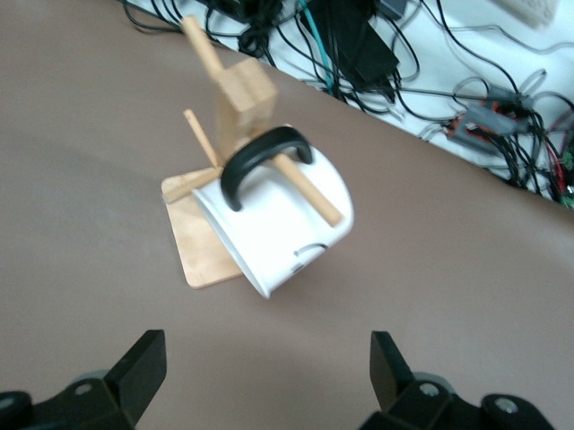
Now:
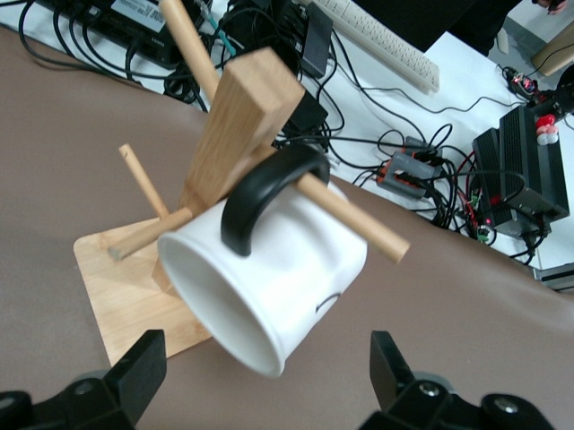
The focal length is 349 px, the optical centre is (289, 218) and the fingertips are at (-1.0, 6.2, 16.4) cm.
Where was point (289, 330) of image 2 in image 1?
[268, 267]
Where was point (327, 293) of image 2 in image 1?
[306, 243]
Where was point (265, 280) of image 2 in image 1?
[250, 229]
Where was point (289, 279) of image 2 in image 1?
[270, 230]
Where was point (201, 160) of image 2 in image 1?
[219, 135]
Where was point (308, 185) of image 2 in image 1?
[280, 162]
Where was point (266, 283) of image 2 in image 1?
[251, 231]
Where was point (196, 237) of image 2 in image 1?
[207, 194]
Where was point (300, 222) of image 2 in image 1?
[286, 188]
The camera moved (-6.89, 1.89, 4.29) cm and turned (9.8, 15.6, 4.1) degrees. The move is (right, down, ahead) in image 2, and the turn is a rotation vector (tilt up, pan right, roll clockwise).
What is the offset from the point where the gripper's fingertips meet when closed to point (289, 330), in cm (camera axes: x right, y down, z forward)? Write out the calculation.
In image 1: (268, 267)
Lens distortion: small
With the camera's turn undone = (268, 267) rotated by (-9.8, -15.6, -4.1) degrees = (172, 340)
Disparity in x = 172 - 289 = -117 px
Pixels from centre = 172 - 289 = -117 px
Depth = (focal length × move right - pixels from centre × move ahead) / disparity = (349 × (-6.89) - (-117) × 4.29) / (-117) = (-2404.61 - (-501.93)) / (-117) = -1902.68 / (-117) = 16.3 cm
Right of the camera = (x - centre x) × depth / focal length = (289 - 289) × 16.3 / 349 = 0.0 cm
Down from the camera = (y - centre y) × depth / focal length = (330 - 218) × 16.3 / 349 = 5.2 cm
Offset = (right, down, depth) - fingertips = (0.0, 5.2, 16.3) - (-1.0, 6.2, 16.4) = (1.0, -1.0, -0.1) cm
If I closed now, would that point be between the fingertips? maybe
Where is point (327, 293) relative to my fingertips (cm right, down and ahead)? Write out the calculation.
In image 1: (306, 243)
Lens distortion: small
With the camera's turn undone = (306, 243) rotated by (-9.8, -15.6, -4.1) degrees = (213, 308)
Disparity in x = 213 - 327 = -114 px
Pixels from centre = 213 - 289 = -76 px
Depth = (focal length × move right - pixels from centre × move ahead) / disparity = (349 × (-6.89) - (-76) × 4.29) / (-114) = (-2404.61 - (-326.04)) / (-114) = -2078.57 / (-114) = 18.2 cm
Right of the camera = (x - centre x) × depth / focal length = (327 - 289) × 18.2 / 349 = 2.0 cm
Down from the camera = (y - centre y) × depth / focal length = (293 - 218) × 18.2 / 349 = 3.9 cm
Offset = (right, down, depth) - fingertips = (2.0, 3.9, 18.2) - (-1.0, 6.2, 16.4) = (3.0, -2.3, 1.8) cm
If I closed now, would that point be between the fingertips? no
